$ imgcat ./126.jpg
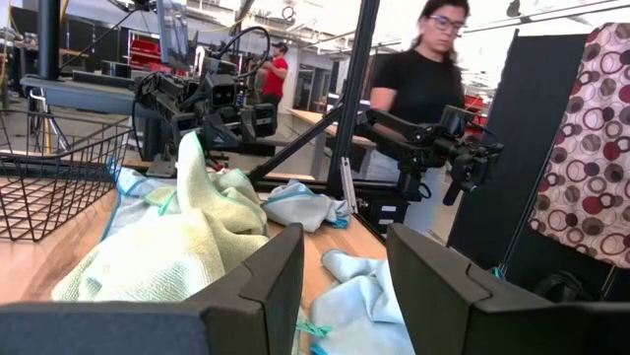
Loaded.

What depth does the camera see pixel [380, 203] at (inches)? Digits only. 36.0
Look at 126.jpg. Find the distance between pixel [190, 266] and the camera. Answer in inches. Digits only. 9.1
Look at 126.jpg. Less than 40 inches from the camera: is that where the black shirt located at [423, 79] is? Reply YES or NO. NO
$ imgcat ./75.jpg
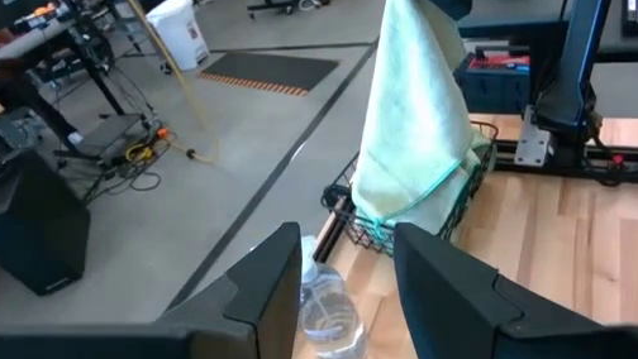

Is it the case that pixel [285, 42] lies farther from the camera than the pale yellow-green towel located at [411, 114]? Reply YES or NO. YES
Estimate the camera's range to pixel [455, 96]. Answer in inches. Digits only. 22.7
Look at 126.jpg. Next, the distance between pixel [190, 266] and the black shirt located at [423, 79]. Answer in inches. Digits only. 48.2
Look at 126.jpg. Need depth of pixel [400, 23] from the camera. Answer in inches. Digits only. 180.9
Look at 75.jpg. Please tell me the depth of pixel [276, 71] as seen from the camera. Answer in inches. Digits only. 134.9
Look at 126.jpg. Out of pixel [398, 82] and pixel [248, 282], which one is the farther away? pixel [398, 82]
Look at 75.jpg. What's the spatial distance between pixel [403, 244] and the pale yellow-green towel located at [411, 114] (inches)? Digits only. 20.9
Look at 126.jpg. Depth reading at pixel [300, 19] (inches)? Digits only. 186.4
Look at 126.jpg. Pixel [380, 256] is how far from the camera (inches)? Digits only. 22.1
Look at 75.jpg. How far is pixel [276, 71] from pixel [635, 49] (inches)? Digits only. 111.3
